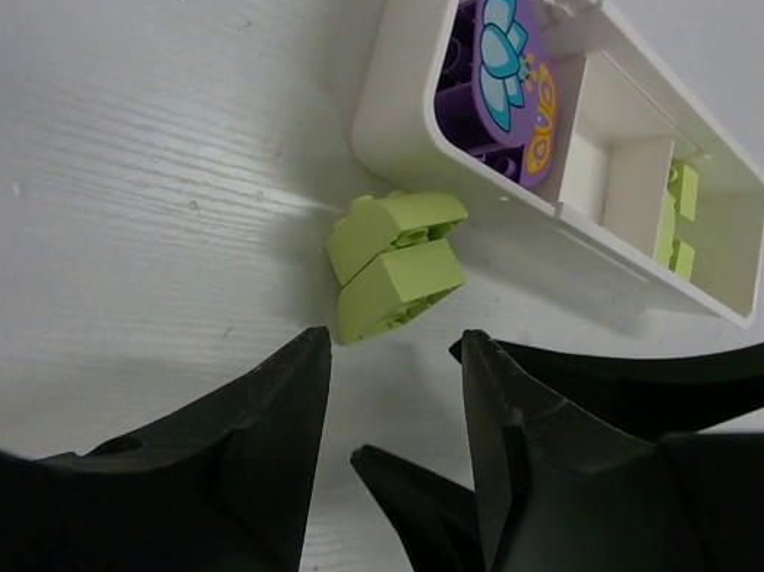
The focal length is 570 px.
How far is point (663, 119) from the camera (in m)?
0.301
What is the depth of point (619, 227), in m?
0.325
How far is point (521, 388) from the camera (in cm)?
10.1
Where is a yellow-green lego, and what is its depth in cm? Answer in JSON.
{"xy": [401, 220], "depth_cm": 18.8}
